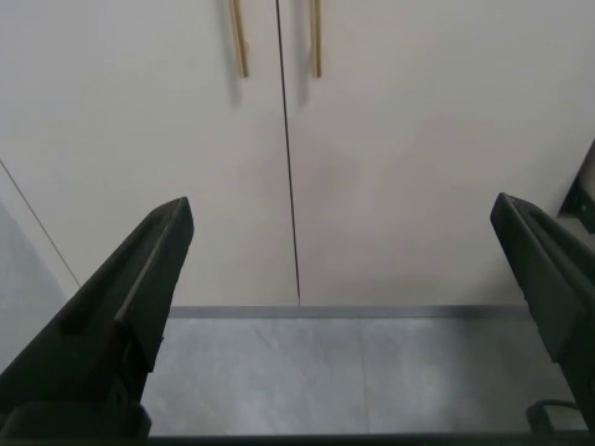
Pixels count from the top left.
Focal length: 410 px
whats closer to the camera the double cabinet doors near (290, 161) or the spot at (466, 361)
The double cabinet doors near (290, 161) is closest.
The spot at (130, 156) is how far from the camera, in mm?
Approximately 578 millimeters.
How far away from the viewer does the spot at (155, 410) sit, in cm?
I'd estimate 77.6 centimeters.
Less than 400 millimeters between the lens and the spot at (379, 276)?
No.
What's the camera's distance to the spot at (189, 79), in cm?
I'd estimate 50.1 centimeters.
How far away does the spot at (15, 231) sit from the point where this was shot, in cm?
67.3 centimeters from the camera.
